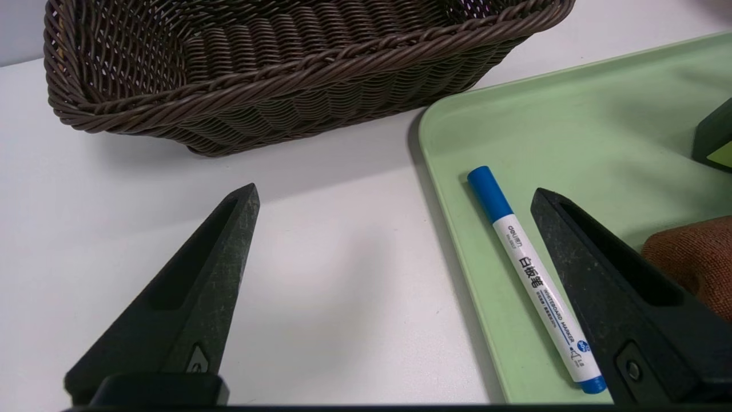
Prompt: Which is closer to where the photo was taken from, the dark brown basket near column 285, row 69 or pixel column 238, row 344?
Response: The dark brown basket near column 285, row 69

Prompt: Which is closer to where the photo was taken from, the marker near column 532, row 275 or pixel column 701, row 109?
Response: The marker near column 532, row 275

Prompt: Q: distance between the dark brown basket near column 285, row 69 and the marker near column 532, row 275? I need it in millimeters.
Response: Around 181 millimeters

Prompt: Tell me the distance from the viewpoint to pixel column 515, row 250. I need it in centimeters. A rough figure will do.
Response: Around 23 centimeters

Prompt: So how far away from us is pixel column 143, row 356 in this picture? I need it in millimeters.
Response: Around 62 millimeters

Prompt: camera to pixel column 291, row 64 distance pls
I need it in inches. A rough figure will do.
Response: Around 7 inches

